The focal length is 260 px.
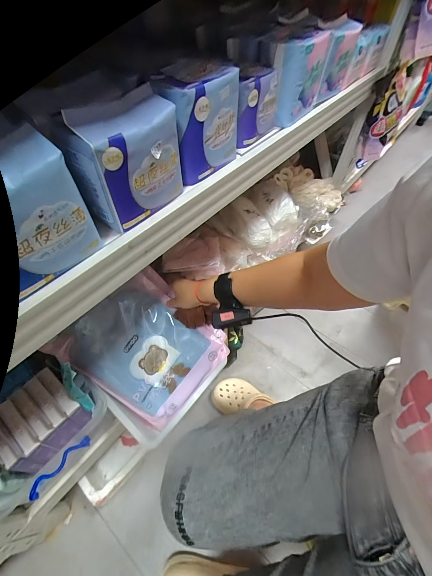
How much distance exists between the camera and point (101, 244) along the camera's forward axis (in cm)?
32.2

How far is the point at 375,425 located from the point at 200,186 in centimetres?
39.3

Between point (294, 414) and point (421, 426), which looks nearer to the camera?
point (421, 426)

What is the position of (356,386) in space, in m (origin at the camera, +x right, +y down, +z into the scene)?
(0.206, 0.145, 0.382)

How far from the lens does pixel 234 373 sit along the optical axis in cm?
85.7

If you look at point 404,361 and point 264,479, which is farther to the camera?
point 264,479

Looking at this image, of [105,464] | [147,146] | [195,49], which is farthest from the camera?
[105,464]

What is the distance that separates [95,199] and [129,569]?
0.81m

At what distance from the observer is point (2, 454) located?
427mm

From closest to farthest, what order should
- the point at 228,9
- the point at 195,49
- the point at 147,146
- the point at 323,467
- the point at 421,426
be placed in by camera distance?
1. the point at 421,426
2. the point at 147,146
3. the point at 323,467
4. the point at 195,49
5. the point at 228,9

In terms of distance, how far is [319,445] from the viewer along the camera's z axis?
345mm

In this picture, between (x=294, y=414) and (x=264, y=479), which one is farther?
(x=294, y=414)

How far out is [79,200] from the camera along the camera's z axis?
0.27 metres

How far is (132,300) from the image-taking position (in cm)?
58.9

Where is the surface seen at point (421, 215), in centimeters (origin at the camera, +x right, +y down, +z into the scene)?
(15.2, -5.4, 19.2)

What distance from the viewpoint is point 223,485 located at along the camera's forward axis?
0.34 m

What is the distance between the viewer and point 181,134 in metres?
0.34

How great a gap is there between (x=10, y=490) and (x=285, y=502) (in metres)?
0.44

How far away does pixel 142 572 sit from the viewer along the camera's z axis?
23.66 inches

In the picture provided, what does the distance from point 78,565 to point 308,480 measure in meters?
0.64

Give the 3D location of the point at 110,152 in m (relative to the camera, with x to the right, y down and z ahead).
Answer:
(-0.107, -0.136, 0.263)

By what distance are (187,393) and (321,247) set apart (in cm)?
42.5

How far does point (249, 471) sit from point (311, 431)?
0.10 meters
